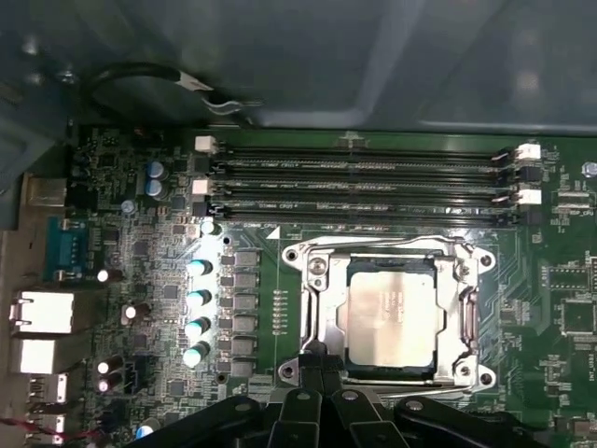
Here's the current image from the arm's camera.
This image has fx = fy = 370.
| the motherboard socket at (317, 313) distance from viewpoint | 17.6 centimeters. |
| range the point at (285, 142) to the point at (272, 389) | 12.2 centimeters. |
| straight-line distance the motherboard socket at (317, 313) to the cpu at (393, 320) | 3.5 centimeters. |
